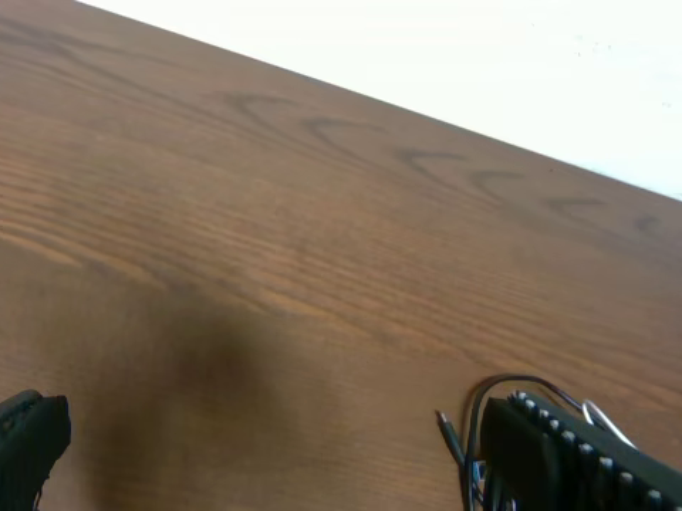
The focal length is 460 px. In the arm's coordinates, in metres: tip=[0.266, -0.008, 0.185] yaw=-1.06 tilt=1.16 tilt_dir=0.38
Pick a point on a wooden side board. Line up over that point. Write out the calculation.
Wooden side board: pixel (148, 229)
Spot straight below the gripper: below the picture
Gap right in the picture ≈ -0.050 m
Gap up in the picture ≈ 0.210 m
Picture right, in the arm's axes = (cos(yaw), sin(yaw)) = (cos(-1.06), sin(-1.06)) = (0.489, -0.872)
Picture up, in the arm's axes = (-sin(yaw), cos(yaw)) = (0.872, 0.489)
Move = gap right * picture right + gap up * picture up = -0.050 * (0.489, -0.872) + 0.210 * (0.872, 0.489) = (0.159, 0.146) m
Target = tip + move = (0.266, -0.008) + (0.159, 0.146) = (0.425, 0.138) m
Length of the move = sqrt(0.159^2 + 0.146^2) = 0.216 m
Already lined up (within 0.02 m)? 0.216 >= 0.02, so no
